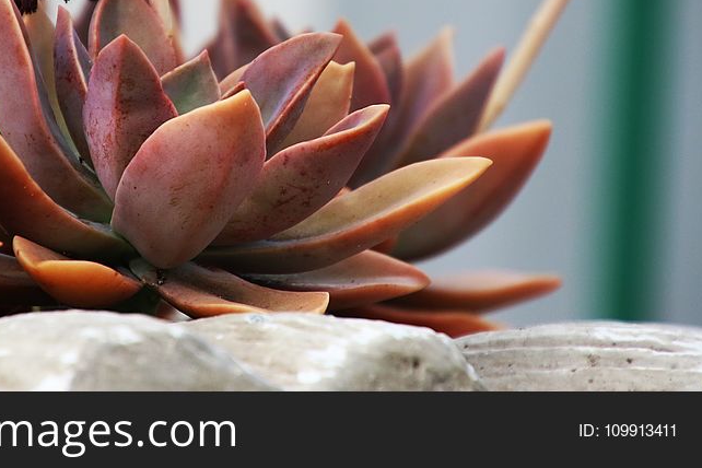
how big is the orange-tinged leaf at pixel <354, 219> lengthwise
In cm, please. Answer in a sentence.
In real life, the orange-tinged leaf at pixel <354, 219> is about 6.3 centimeters long.
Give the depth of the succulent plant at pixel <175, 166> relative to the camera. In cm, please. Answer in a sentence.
The depth of the succulent plant at pixel <175, 166> is 32.0 centimeters.
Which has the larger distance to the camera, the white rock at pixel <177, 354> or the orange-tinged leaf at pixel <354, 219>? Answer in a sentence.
Between the white rock at pixel <177, 354> and the orange-tinged leaf at pixel <354, 219>, the more distant from the lens is the orange-tinged leaf.
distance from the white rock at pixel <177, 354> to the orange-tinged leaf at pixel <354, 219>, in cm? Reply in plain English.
Straight-line distance, the white rock at pixel <177, 354> to the orange-tinged leaf at pixel <354, 219>: 7.6 centimeters.
